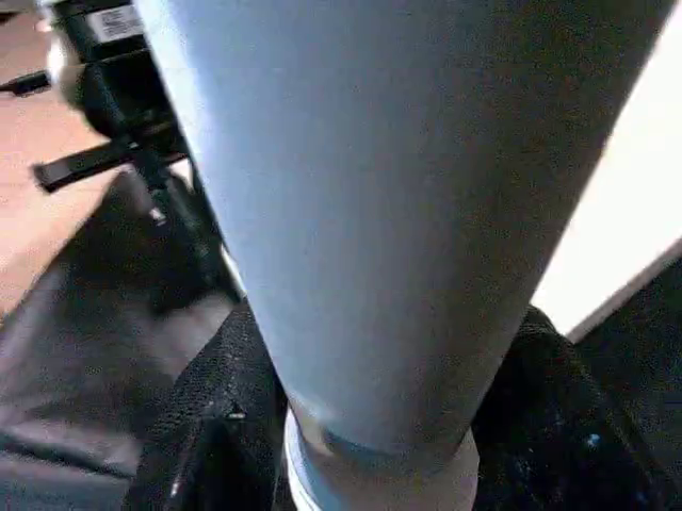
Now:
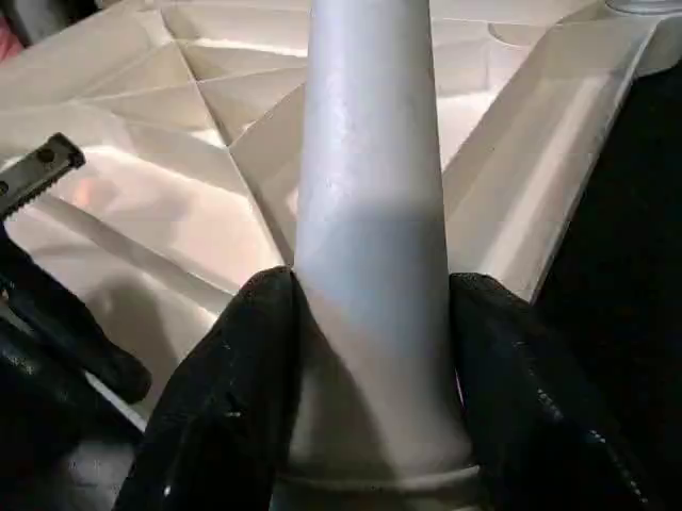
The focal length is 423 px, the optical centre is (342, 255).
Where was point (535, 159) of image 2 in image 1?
out of view
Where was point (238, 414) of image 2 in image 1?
on the gripper
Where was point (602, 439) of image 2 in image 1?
on the gripper
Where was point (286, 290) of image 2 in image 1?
on the gripper
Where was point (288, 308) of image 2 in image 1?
on the gripper
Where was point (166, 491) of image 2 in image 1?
on the gripper
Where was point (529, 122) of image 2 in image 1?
out of view
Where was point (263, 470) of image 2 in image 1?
on the gripper
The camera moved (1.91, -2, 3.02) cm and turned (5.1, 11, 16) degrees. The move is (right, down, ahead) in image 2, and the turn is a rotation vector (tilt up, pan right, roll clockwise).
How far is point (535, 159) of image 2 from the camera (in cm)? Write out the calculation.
In image 1: out of view, so can't triangulate
Estimated depth ≈ 24.3 cm
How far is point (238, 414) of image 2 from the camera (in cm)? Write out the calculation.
In image 1: it moves with the camera, so can't triangulate
Estimated depth ≈ 6.4 cm
